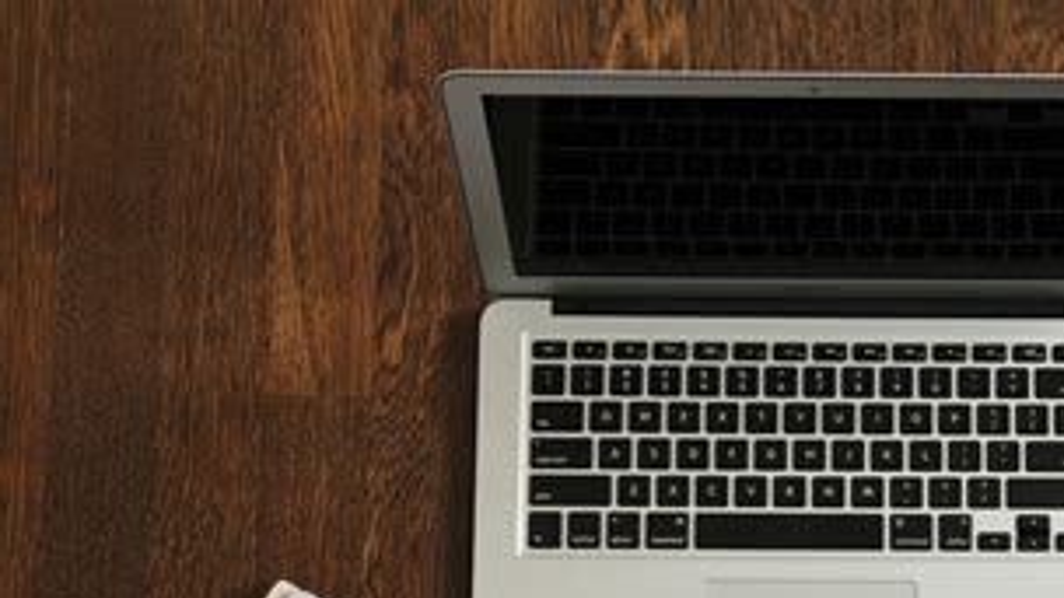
(1) Is the laptop at (813, 410) more than 70 centimeters from where the picture was taken? Reply YES or NO.
Solution: YES
(2) Can you tell how far the laptop keyboard is from the camera in cm? Just the number.
Solution: 149
(3) Give me the depth of the spacebar key at (789, 533). [cm] Just the number.
Solution: 148
(4) distance from camera to point (313, 417) in cm? Just the number.
Solution: 151
(5) What distance separates point (187, 113) from the camera in cm? Just the number.
Solution: 154
(6) How far back from the lens is point (369, 82) in cm? Just the number.
Solution: 155
(7) Any idea how far the laptop at (813, 410) is from the laptop keyboard at (806, 445) in cm? Just the number.
Solution: 2
